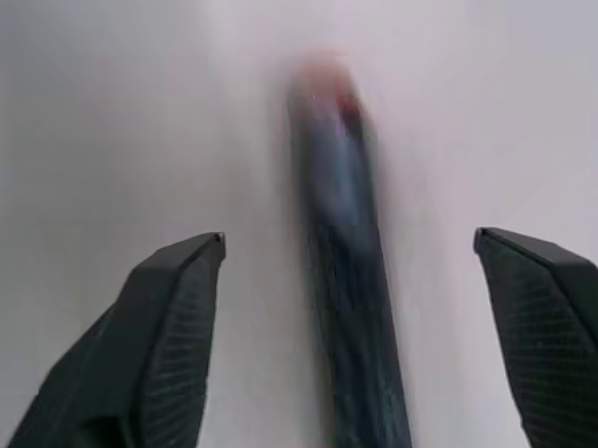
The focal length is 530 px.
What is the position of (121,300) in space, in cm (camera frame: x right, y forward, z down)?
(-2.4, 7.3, 1.0)

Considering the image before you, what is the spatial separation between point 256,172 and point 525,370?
0.259 ft

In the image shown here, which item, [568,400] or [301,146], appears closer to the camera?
[568,400]

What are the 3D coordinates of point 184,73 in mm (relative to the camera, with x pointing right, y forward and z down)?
(-30, 140, -40)

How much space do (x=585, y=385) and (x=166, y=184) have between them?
0.100 meters

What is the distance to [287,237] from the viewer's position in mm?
129

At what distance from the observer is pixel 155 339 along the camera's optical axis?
0.066 metres

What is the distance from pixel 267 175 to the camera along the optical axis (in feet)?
0.438

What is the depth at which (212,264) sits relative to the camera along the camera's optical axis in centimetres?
9.6

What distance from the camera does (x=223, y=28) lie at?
14.5cm

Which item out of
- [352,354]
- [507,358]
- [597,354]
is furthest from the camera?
[352,354]

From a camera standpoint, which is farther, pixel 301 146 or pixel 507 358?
pixel 301 146

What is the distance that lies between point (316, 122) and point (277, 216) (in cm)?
2.8

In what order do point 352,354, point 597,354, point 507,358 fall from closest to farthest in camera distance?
point 597,354
point 507,358
point 352,354

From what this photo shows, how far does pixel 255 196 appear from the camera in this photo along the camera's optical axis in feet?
0.432

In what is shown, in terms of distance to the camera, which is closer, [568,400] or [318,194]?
[568,400]

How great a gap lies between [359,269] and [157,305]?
0.216 feet

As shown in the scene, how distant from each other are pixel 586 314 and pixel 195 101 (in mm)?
107

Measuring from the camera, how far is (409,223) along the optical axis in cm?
13.1

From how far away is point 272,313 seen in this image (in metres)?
0.122

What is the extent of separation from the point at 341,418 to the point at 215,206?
5.8cm

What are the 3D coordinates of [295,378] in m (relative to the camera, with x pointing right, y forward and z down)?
(-0.001, 0.119, 0.035)

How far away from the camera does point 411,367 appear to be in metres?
0.121
